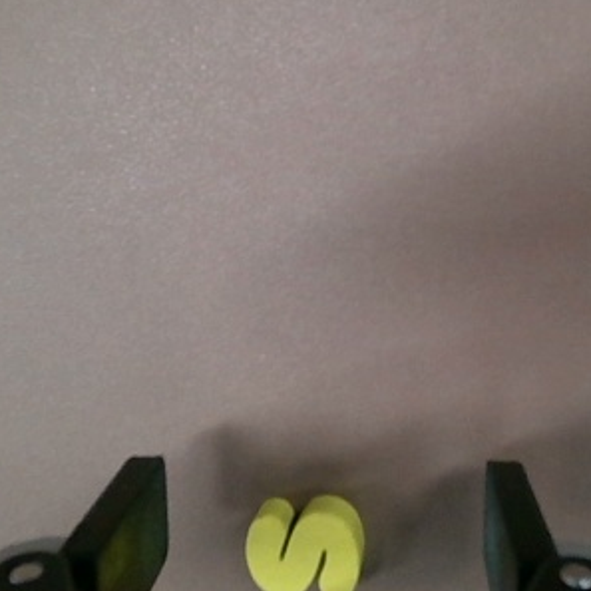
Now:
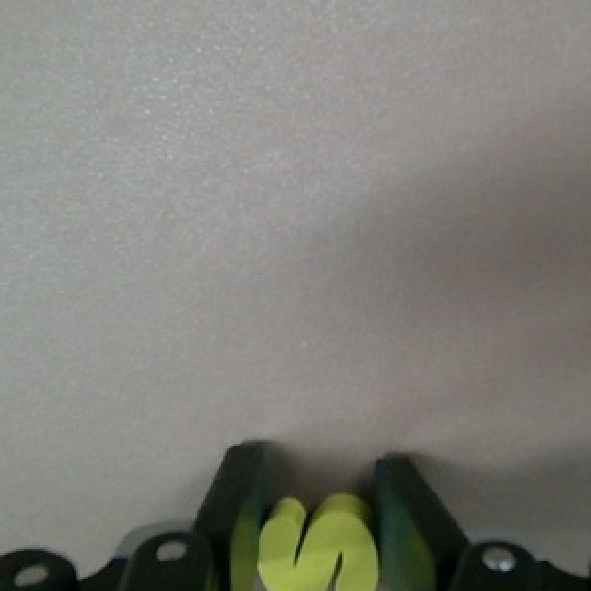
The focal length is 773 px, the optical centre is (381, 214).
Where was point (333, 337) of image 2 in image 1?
[289, 349]
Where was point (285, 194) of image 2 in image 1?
[239, 218]
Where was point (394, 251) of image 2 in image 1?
[342, 268]
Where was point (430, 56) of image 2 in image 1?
[368, 87]
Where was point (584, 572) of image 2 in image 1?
on the gripper
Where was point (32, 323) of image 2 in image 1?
[12, 344]
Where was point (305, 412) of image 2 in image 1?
[266, 419]
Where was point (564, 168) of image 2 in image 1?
[494, 186]
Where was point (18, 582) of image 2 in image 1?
on the gripper
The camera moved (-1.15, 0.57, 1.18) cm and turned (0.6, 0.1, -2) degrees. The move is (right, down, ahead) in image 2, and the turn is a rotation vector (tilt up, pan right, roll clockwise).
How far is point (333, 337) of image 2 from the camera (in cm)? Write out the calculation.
Match in image 1: (289, 349)
Lens distortion: small
Corrected for the turn = (289, 349) rotated by (-0.6, -0.1, 2) degrees = (283, 354)
Parallax in x = 283 − 333 = -50 px
Pixels from centre = 283 − 381 = -98 px
Depth = (focal length × move right − pixels from centre × move ahead) / parallax = (773 × (-1.15) − (-98) × 1.18) / (-50) = (-888.95 − (-115.64)) / (-50) = -773.31 / (-50) = 15.5 cm
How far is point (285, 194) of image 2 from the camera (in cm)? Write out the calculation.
Match in image 1: (239, 218)
Lens distortion: small
Corrected for the turn = (239, 218) rotated by (-0.6, -0.1, 2) degrees = (237, 221)
Parallax in x = 237 − 285 = -48 px
Pixels from centre = 237 − 381 = -144 px
Depth = (focal length × move right − pixels from centre × move ahead) / parallax = (773 × (-1.15) − (-144) × 1.18) / (-48) = (-888.95 − (-169.92)) / (-48) = -719.03 / (-48) = 15.0 cm
